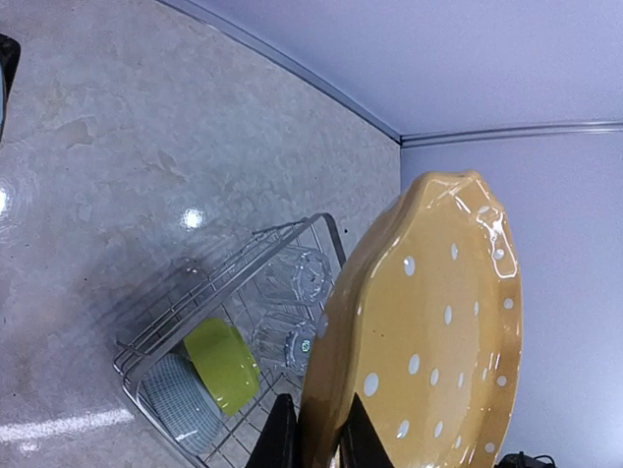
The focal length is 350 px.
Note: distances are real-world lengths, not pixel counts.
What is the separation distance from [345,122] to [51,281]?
58.4 cm

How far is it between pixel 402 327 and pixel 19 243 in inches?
12.55

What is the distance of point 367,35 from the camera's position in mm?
477

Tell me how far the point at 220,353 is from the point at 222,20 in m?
0.44

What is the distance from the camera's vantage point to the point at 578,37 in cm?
36.9

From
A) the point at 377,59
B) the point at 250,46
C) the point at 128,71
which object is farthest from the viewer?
the point at 377,59

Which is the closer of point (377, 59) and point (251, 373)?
point (251, 373)

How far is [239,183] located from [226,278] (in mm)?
128

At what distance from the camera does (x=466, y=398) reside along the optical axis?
0.580ft

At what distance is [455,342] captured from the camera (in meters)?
0.17

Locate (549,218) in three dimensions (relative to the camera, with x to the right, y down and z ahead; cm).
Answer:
(59.5, -3.8, 72.7)

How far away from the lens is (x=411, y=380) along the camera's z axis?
0.14 m

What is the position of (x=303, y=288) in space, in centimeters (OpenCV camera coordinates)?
(-0.9, 6.1, 38.4)

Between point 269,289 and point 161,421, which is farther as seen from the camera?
point 269,289

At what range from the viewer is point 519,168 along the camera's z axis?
0.78 metres

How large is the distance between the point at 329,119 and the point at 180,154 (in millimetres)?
334

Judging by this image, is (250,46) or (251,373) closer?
(251,373)

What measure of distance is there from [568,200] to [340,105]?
60.8 cm

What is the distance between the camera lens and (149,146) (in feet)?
1.14

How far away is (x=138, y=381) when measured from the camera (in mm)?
225

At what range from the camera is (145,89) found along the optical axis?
13.32 inches

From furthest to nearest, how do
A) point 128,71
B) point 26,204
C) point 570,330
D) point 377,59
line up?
point 570,330 > point 377,59 > point 128,71 > point 26,204

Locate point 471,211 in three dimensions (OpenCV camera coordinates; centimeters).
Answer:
(8.6, -1.2, 17.4)
